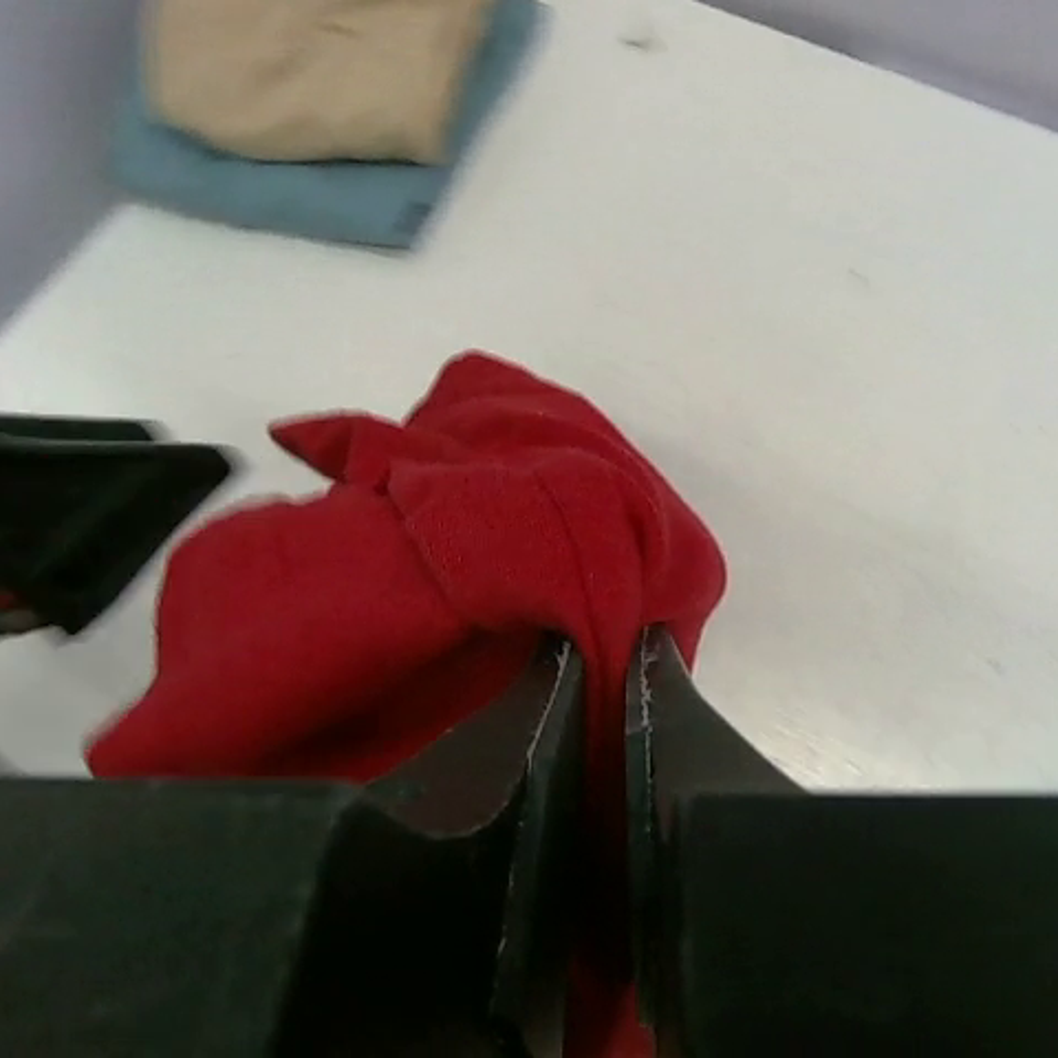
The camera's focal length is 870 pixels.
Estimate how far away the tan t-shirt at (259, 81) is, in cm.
56.1
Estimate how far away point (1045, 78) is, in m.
0.565
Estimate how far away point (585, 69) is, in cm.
63.7
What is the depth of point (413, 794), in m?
0.075
